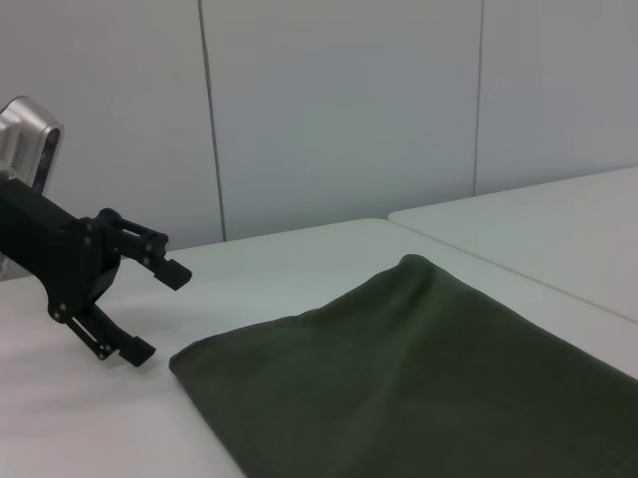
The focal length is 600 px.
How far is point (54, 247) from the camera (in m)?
0.404
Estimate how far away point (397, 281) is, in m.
0.538
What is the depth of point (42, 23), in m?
0.654
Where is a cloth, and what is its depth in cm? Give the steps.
Location: (415, 377)
Edges: (170, 366), (609, 366)
Apparent size = 609 − 170 = 439 px
Real size ≈ 30.9 cm
Depth = focal length × real size / apparent size = 600 × 30.9 / 439 = 42.2 cm
